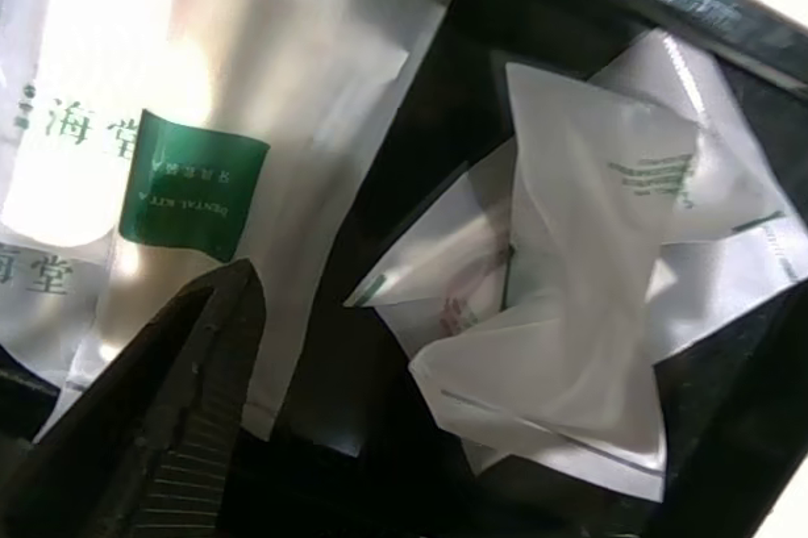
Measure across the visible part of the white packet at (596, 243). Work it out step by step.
Real size ≈ 7.9 cm
Opposite edges: (527, 457), (642, 102)
Size in pixels = √((642 - 527)² + (457 - 102)²) = 373 px
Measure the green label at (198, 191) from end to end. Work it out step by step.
Real size ≈ 2.5 cm
Opposite edges: (130, 174), (249, 205)
Size in pixels = √((249 - 130)² + (205 - 174)²) = 123 px
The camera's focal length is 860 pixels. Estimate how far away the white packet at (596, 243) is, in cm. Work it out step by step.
Depth = focal length · real size / size in pixels = 860 · 7.9 / 373 = 18.2 cm
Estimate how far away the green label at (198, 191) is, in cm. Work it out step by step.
Depth = focal length · real size / size in pixels = 860 · 2.5 / 123 = 17.5 cm
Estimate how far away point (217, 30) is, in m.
0.169
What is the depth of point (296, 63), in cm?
17.6
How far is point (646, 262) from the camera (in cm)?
18.2
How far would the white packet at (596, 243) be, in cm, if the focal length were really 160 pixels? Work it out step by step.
Depth = focal length · real size / size in pixels = 160 · 7.9 / 373 = 3.4 cm
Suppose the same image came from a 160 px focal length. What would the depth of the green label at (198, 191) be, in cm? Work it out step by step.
Depth = focal length · real size / size in pixels = 160 · 2.5 / 123 = 3.3 cm
